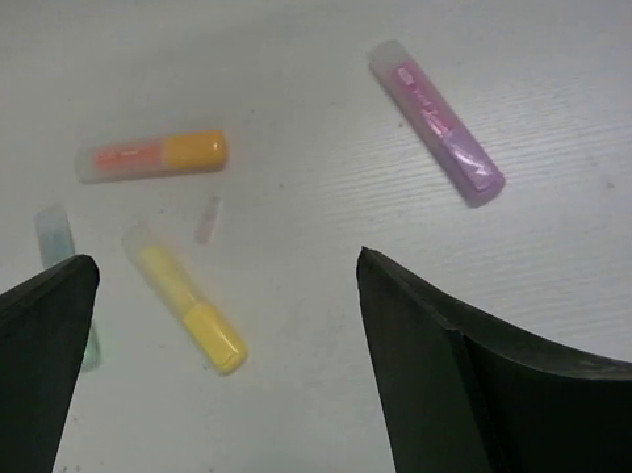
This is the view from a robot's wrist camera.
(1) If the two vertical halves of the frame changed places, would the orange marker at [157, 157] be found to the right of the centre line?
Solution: yes
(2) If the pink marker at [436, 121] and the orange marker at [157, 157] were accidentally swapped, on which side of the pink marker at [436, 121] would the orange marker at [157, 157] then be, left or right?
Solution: right
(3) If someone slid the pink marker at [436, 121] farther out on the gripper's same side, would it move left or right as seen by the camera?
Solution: right
